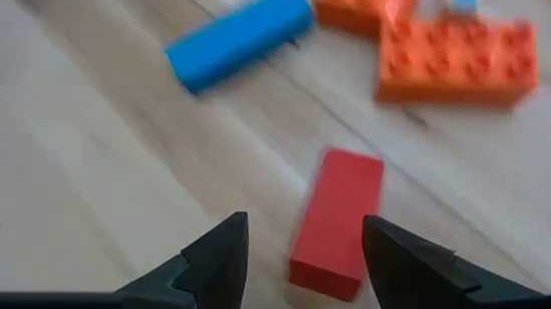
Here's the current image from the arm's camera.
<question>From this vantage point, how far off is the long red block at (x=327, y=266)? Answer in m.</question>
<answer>0.121 m</answer>
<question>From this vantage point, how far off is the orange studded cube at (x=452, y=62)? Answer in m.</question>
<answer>0.144 m</answer>
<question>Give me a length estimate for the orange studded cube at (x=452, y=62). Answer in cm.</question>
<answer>6.5 cm</answer>
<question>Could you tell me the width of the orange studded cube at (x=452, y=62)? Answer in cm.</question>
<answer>3.7 cm</answer>
